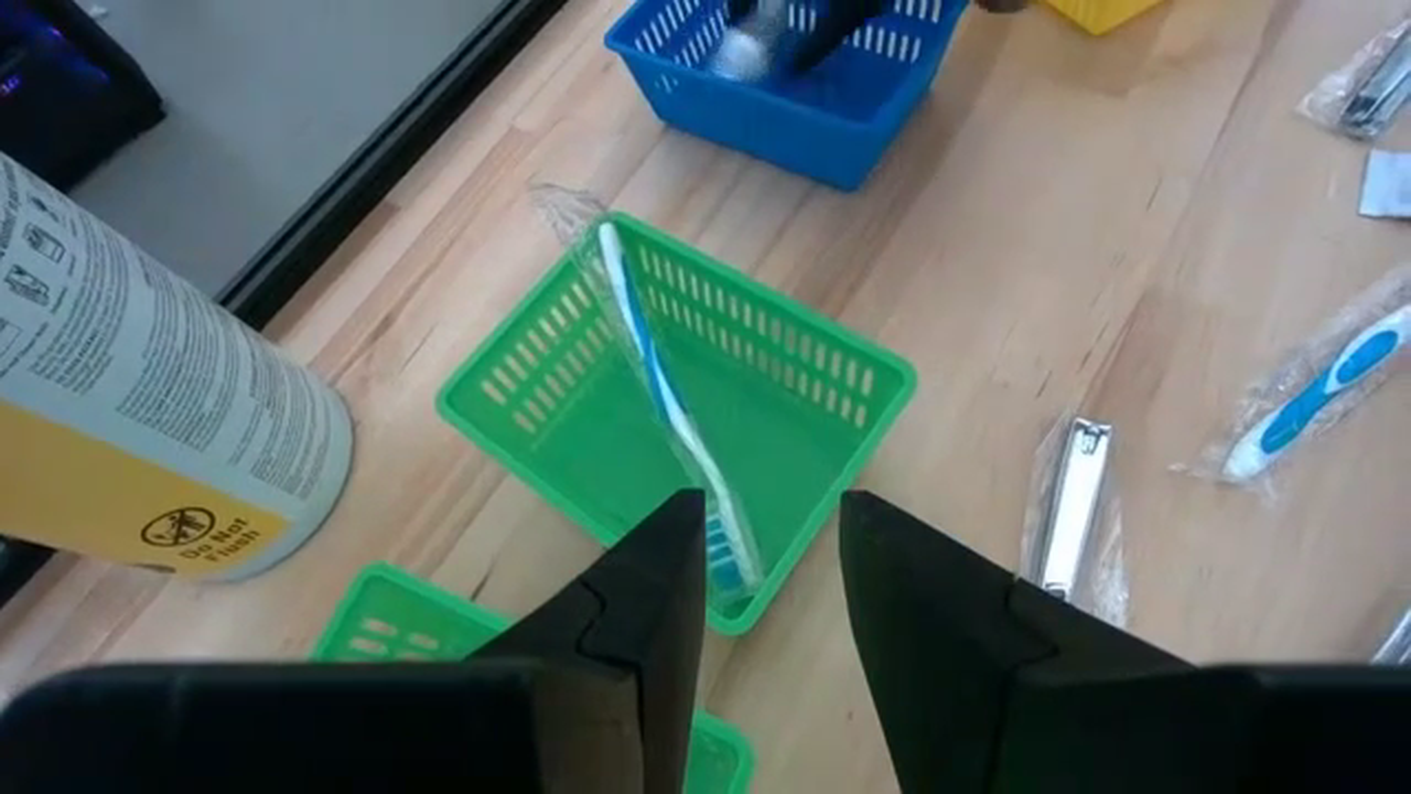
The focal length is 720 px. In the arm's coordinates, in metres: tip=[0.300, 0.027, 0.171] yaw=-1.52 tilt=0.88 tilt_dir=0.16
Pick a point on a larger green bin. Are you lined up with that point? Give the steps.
Larger green bin: pixel (761, 409)
Spot straight below the gripper: (801, 697)
Error right in the picture ≈ -0.010 m
Error up in the picture ≈ 0.118 m
Picture right, in the arm's axes = (cos(yaw), sin(yaw)) = (cos(-1.52), sin(-1.52)) = (0.051, -0.999)
Picture up, in the arm's axes = (-sin(yaw), cos(yaw)) = (0.999, 0.051)
Move = error right × picture right + error up × picture up = -0.010 × (0.051, -0.999) + 0.118 × (0.999, 0.051) = (0.117, 0.016) m
Goal = tip + move = (0.300, 0.027) + (0.117, 0.016) = (0.417, 0.043) m
Length of the move = √(0.117² + 0.016²) = 0.118 m
Lined up (within 0.02 m)? 0.118 ≥ 0.02, so no
